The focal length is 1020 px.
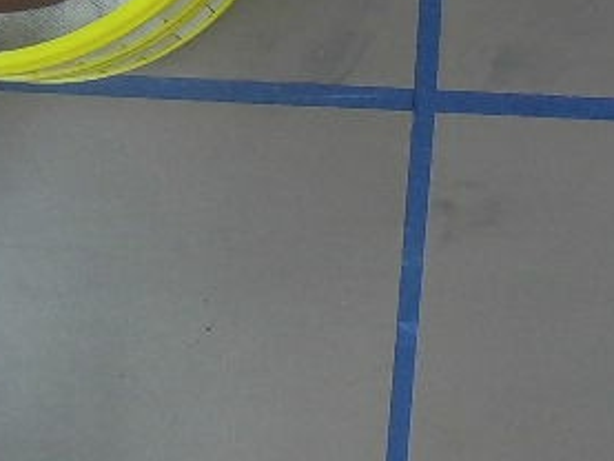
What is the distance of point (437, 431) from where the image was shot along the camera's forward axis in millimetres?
480

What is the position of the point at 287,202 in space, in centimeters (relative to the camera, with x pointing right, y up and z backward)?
(-0.9, 1.2, -46.7)

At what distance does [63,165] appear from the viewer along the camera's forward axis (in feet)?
1.525

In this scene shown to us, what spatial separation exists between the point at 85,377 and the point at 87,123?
0.389 feet

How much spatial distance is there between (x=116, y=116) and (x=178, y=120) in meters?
0.028

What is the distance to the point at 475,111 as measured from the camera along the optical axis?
46.1cm

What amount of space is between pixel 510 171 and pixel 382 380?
0.370ft

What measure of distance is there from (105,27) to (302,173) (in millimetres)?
153

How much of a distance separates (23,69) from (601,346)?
11.33 inches

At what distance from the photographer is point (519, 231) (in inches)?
18.42

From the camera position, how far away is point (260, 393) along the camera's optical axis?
47.8 cm

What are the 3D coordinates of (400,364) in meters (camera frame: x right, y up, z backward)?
(0.043, -0.063, -0.476)

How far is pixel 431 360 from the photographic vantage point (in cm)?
47.6

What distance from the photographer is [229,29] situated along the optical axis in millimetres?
457

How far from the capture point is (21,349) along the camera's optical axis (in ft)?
1.562

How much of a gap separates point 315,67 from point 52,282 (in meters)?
0.156

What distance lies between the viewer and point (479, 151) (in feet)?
1.519

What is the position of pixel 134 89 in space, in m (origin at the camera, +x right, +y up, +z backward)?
(-0.077, 0.063, -0.460)
